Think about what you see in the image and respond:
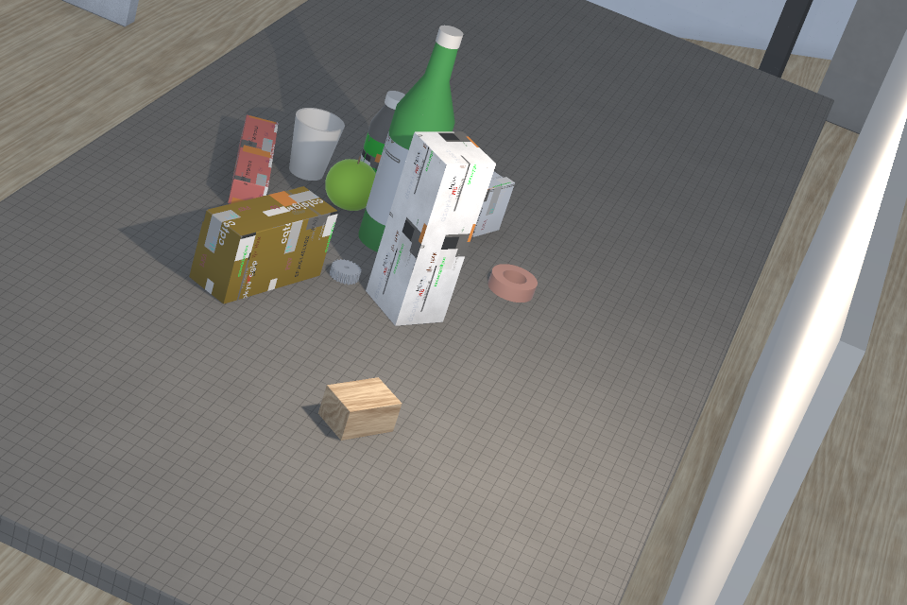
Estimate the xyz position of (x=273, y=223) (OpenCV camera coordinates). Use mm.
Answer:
(-208, -91, 2030)

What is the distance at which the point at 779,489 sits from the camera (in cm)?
133.3

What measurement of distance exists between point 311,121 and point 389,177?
8.72 inches

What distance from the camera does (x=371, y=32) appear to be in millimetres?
2853

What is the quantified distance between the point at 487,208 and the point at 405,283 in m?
0.297

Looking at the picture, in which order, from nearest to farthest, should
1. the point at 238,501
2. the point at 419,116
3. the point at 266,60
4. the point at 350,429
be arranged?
the point at 238,501 → the point at 350,429 → the point at 419,116 → the point at 266,60

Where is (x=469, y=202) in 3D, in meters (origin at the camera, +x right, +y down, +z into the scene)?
(0.018, -0.116, 2.042)

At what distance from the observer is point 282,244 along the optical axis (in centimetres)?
205.3

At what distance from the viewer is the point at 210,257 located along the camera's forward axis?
202.6 centimetres

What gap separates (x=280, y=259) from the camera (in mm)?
2065

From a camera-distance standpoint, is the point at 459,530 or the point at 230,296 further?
the point at 230,296

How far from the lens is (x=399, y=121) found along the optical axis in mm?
2162

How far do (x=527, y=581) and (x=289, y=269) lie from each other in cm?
53.6

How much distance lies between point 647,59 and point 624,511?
4.542 ft

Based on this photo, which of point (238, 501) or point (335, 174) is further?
point (335, 174)

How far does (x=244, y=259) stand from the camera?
79.20 inches

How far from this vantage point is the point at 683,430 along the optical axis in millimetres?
2084
